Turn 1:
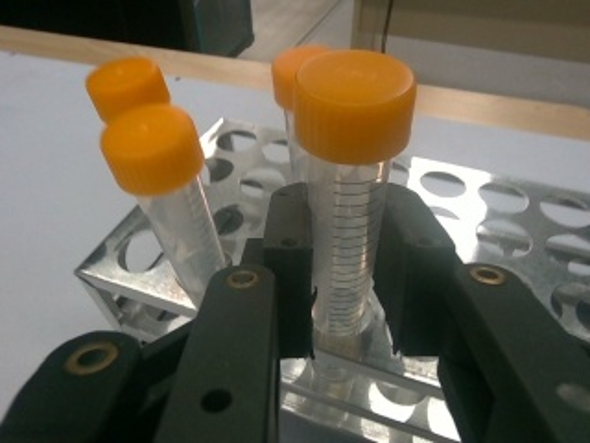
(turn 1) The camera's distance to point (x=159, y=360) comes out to 6 centimetres.
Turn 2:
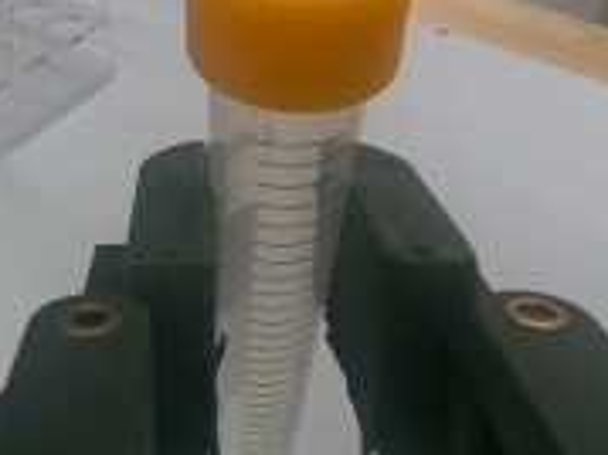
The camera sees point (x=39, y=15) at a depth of 34 centimetres.
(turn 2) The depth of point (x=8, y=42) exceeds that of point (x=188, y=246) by 25 centimetres.
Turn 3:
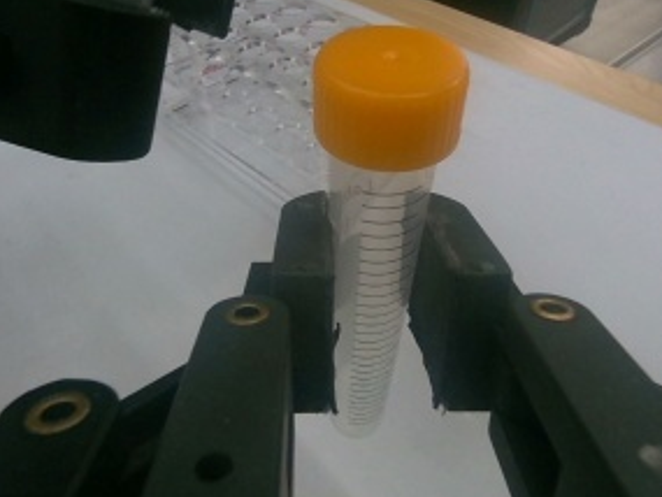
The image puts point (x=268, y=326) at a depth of 7 centimetres.
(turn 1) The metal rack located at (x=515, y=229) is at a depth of 14 centimetres.
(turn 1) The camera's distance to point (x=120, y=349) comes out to 6 centimetres.
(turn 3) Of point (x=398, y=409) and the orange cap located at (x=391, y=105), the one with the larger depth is point (x=398, y=409).
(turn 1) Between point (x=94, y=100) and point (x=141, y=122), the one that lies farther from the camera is point (x=94, y=100).
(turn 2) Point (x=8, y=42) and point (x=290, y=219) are 30 centimetres apart.
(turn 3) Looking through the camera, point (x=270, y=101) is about 24 centimetres away.
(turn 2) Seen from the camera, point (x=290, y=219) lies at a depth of 7 centimetres.
